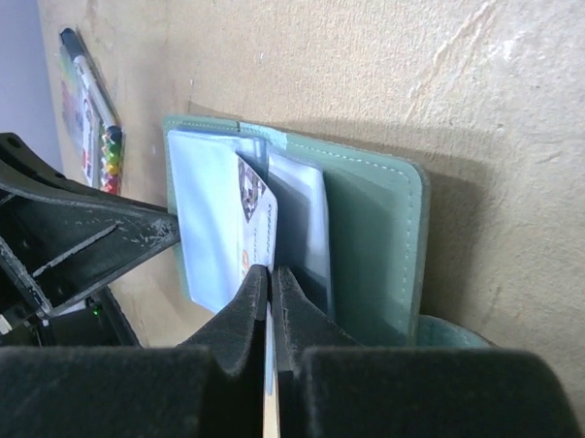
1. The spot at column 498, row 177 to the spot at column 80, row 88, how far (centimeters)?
Roughly 35.3 centimeters in a straight line.
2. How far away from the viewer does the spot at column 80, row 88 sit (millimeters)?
Estimated at 347 millimeters.
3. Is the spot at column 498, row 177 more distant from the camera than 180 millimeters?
no
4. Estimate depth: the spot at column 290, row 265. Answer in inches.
Roughly 5.6 inches.
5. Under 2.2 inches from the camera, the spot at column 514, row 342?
no
